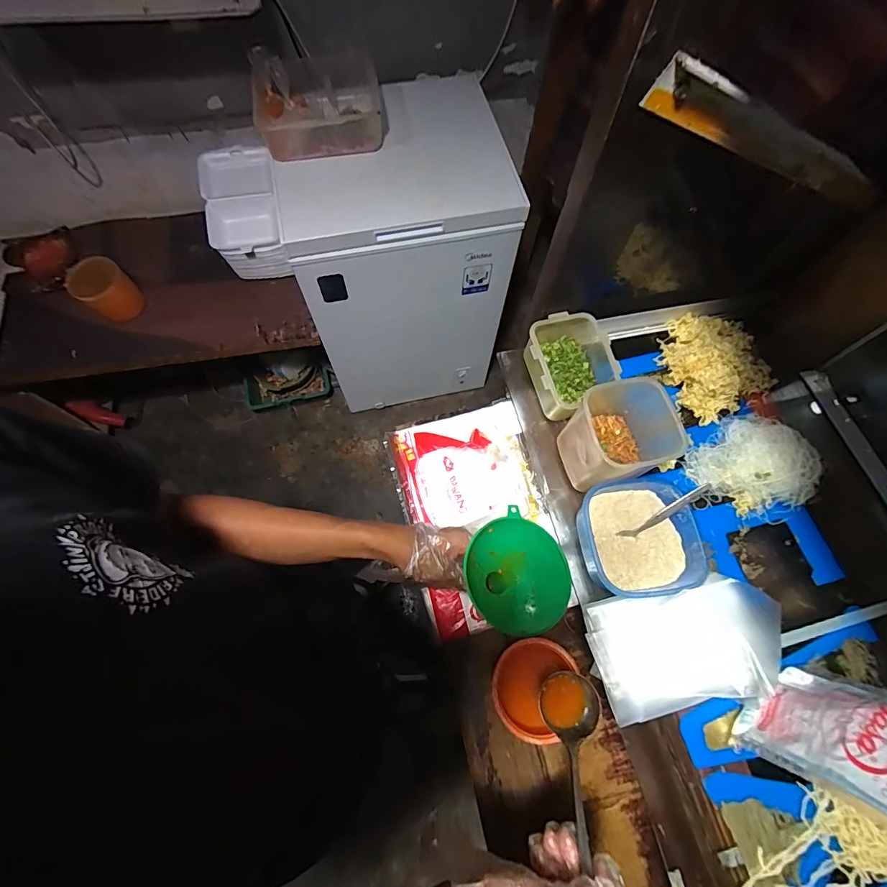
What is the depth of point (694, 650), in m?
0.421
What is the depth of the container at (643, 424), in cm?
47.4
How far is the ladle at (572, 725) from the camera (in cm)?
35.9
